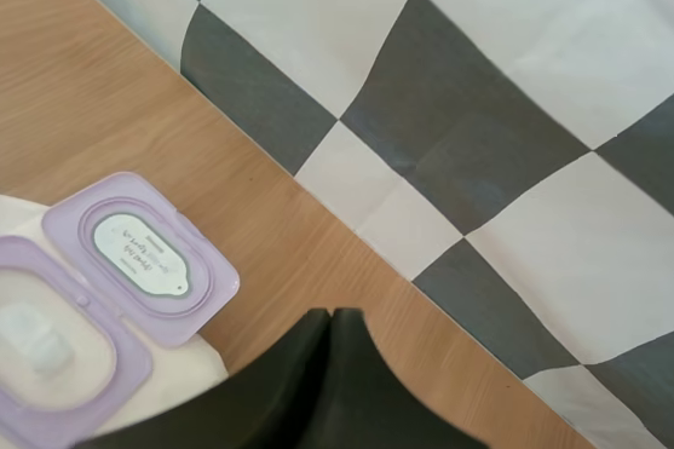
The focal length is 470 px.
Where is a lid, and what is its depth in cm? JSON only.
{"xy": [143, 255], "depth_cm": 28.6}
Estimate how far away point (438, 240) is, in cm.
43.3
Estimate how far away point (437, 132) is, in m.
0.36
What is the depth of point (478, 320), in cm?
45.8
